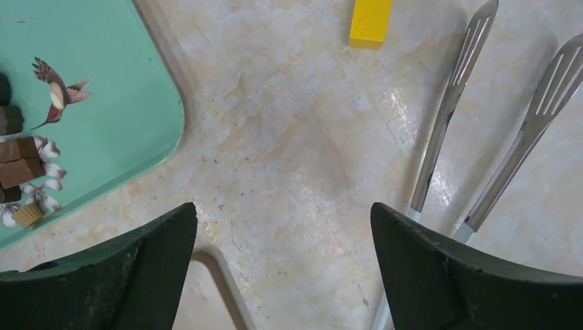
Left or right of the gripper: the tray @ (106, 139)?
Left.
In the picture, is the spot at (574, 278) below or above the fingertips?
Below.
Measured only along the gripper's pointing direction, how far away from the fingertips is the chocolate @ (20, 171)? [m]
Around 0.095 meters.
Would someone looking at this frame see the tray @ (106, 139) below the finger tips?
No.
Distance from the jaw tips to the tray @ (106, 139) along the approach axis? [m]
Around 0.116 meters.
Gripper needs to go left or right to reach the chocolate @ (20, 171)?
Left.
